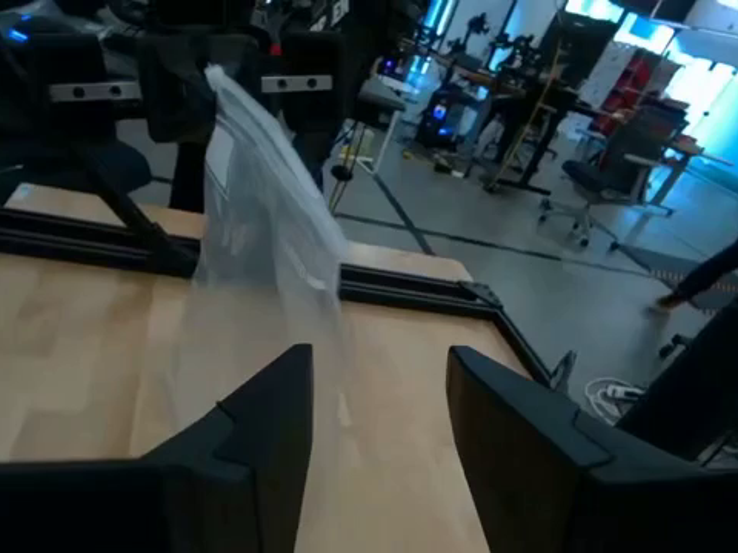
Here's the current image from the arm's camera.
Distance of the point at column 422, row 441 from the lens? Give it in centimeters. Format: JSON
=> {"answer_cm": 54}
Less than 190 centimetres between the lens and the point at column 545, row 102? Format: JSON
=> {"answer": false}
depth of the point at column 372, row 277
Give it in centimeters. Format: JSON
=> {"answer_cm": 78}
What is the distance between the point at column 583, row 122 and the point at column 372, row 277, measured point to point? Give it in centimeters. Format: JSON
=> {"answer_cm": 472}
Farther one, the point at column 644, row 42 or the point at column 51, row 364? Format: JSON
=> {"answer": "point at column 644, row 42"}
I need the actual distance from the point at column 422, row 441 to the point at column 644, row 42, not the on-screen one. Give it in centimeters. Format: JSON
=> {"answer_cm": 574}
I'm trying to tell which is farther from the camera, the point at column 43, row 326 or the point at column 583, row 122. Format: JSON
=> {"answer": "point at column 583, row 122"}
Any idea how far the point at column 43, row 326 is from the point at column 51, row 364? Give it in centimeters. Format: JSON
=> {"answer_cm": 6}
